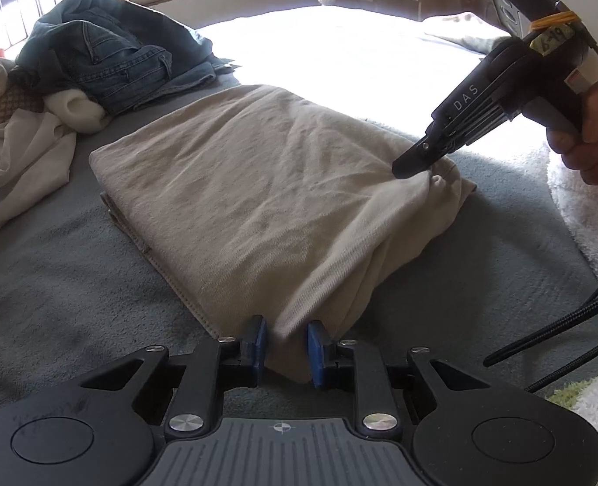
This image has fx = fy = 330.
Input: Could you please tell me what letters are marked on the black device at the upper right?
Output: The letters "DAS" are marked on it in a light colour.
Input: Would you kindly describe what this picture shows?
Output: A folded beige piece of fabric lies on a grey bed cover, with a black gripper at the bottom edge and another hand-held one at the upper right touching the fabric, while denim and other clothes lie at the upper left.
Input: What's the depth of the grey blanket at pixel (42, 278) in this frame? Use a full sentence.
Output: The z-distance from the camera to the grey blanket at pixel (42, 278) is 21.5 cm.
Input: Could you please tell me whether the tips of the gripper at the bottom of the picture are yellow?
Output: No, the tips of that gripper are dark blue.
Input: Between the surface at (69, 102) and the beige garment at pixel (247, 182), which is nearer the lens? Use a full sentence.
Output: Of the beige garment at pixel (247, 182) and the surface at (69, 102), the camera is closer to the beige garment at pixel (247, 182).
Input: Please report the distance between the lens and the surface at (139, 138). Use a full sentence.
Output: From the lens, the surface at (139, 138) is about 24.7 cm away.
